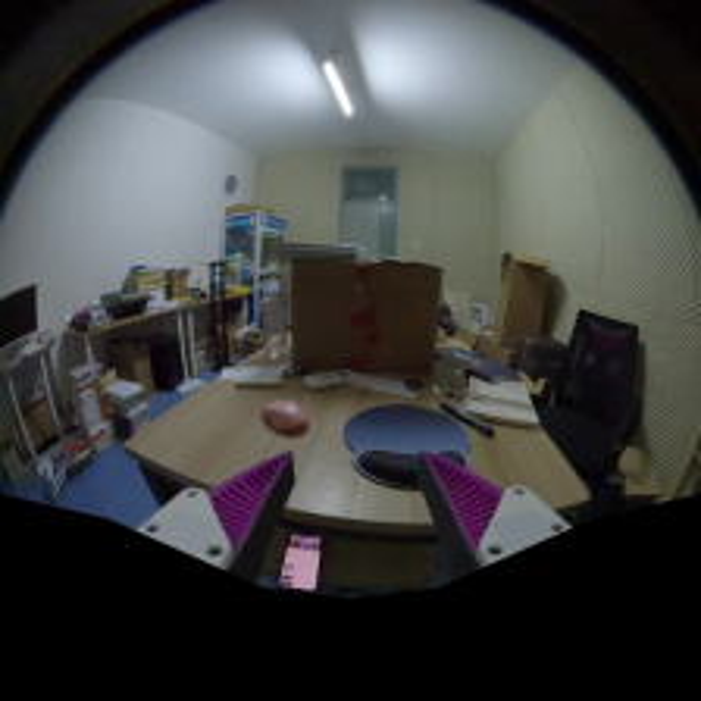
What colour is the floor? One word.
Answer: Blue
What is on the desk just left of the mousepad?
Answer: A pink computer mouse
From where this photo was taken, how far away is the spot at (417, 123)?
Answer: Approximately 252.4 cm.
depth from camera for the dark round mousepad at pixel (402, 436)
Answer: The camera is 46.8 cm from the dark round mousepad at pixel (402, 436).
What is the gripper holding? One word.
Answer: Nothing
